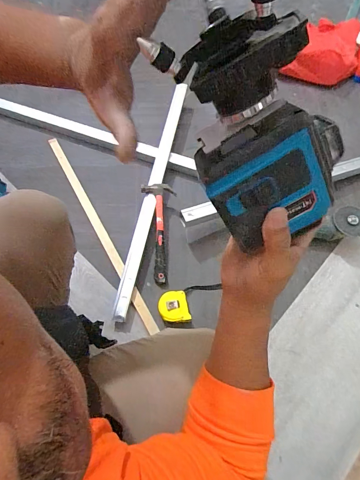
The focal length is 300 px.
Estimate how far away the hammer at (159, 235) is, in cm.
86.0
